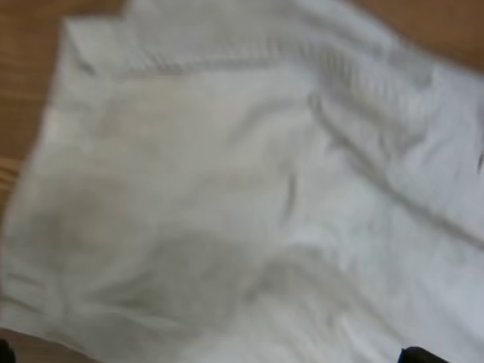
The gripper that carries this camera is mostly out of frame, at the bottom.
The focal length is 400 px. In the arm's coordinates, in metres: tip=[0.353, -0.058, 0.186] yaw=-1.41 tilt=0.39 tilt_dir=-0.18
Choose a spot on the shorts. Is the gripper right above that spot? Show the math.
Shorts: at (306, 219)
Where the gripper would land: (168, 241)
Offset right in the picture ≈ 0.104 m
Offset up in the picture ≈ 0.016 m
Picture right, in the arm's axes = (cos(yaw), sin(yaw)) = (cos(-1.41), sin(-1.41)) = (0.160, -0.987)
Picture up, in the arm's axes = (-sin(yaw), cos(yaw)) = (0.987, 0.160)
Move = offset right · picture right + offset up · picture up = 0.104 · (0.160, -0.987) + 0.016 · (0.987, 0.160) = (0.032, -0.100) m
Goal = tip + move = (0.353, -0.058) + (0.032, -0.100) = (0.385, -0.158) m
Distance to move = √(0.032² + (-0.100)²) = 0.105 m
Lined up (within 0.02 m)? 0.105 ≥ 0.02, so no
